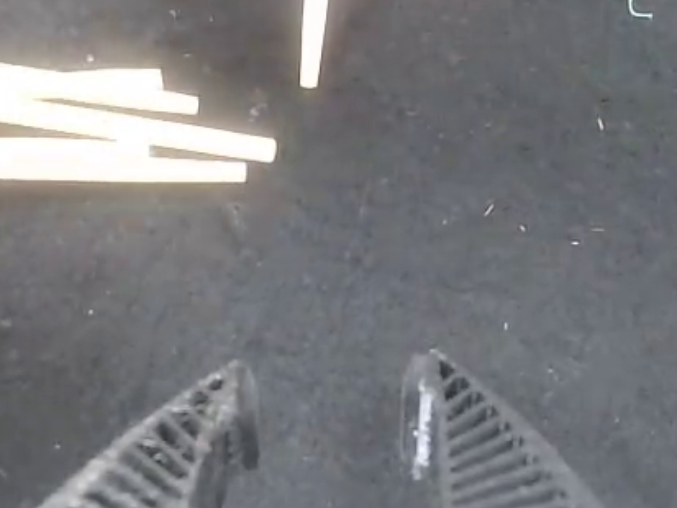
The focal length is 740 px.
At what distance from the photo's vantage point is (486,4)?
0.120 metres

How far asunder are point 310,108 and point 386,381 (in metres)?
0.041

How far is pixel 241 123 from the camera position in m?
0.106

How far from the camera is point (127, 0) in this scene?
10.9 centimetres

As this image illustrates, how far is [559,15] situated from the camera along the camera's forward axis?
0.122m

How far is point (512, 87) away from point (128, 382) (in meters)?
0.071

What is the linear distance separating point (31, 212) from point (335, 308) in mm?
42

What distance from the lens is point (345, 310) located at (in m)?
0.100

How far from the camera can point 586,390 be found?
0.102m

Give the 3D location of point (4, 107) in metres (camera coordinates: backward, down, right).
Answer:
(-0.100, -0.020, -0.045)

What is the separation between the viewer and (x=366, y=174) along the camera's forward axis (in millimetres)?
107

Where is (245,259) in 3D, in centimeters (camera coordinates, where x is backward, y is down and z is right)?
(-10.0, 0.1, -1.3)

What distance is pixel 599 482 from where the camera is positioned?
99 mm

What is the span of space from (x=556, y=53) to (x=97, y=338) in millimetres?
82

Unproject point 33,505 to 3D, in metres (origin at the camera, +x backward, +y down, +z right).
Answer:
(-0.086, 0.030, -0.036)

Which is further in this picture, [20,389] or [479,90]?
[479,90]

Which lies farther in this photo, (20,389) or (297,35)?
(297,35)

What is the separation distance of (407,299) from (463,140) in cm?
2.7

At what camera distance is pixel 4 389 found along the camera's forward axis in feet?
0.293

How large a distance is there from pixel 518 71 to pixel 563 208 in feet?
0.076
